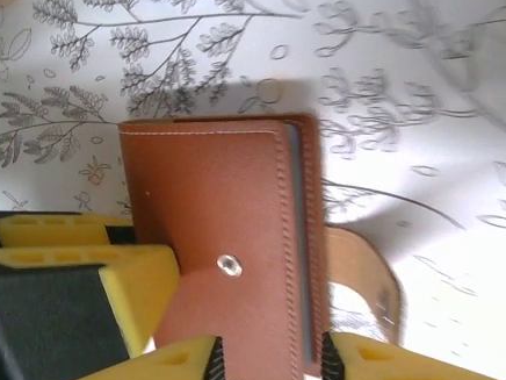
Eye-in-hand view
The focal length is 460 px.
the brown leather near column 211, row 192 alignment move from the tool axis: 2 cm left, 0 cm up
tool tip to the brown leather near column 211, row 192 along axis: 7 cm
